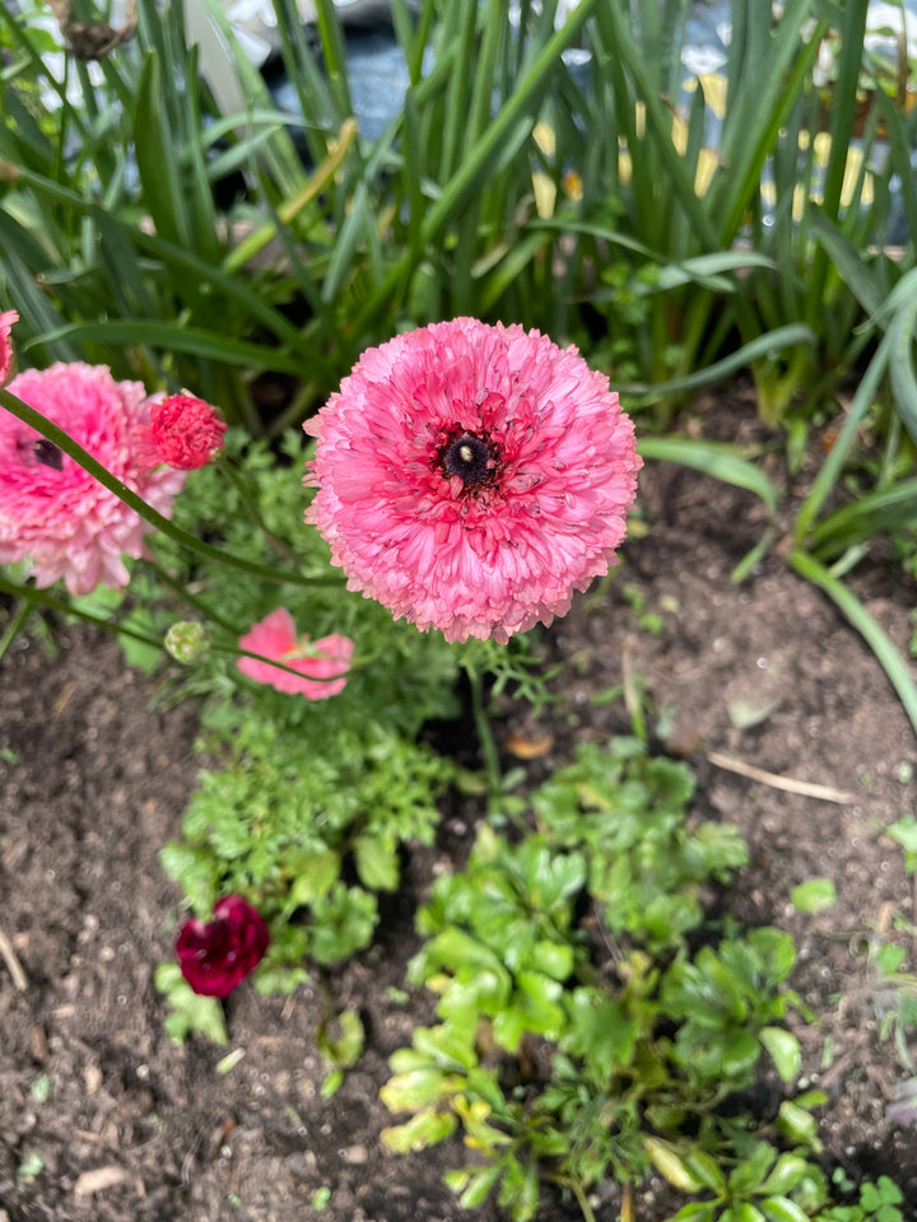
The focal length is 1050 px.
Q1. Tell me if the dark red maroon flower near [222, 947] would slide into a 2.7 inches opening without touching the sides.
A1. yes

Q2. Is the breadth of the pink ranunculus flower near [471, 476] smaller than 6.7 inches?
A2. yes

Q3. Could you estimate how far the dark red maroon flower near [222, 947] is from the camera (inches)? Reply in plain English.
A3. The camera sees the dark red maroon flower near [222, 947] at a depth of 15.7 inches.

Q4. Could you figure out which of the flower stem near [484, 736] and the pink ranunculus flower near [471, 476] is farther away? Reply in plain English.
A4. Measured from the camera, the farther of the flower stem near [484, 736] and the pink ranunculus flower near [471, 476] is the flower stem.

